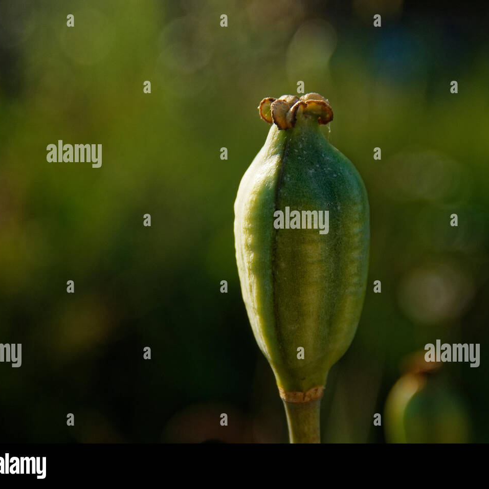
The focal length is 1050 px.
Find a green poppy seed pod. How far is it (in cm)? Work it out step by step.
Position in the image: (301, 252)
Edges: (298, 98), (306, 439)
Size in pixels = √((306 − 298)² + (439 − 98)²) = 341 px
Actual size ≈ 5.3 cm
Depth = focal length × actual size / size in pixels = 1050 × 5.3 / 341 = 16.3 cm
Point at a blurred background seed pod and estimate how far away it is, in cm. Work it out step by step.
Position in the image: (425, 408)
Edges: (392, 387), (469, 438)
Size in pixels = √((469 − 392)² + (438 − 387)²) = 92 px
Actual size ≈ 1.7 cm
Depth = focal length × actual size / size in pixels = 1050 × 1.7 / 92 = 19.4 cm
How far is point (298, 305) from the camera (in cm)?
16.2
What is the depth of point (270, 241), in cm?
15.9
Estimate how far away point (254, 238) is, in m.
0.16
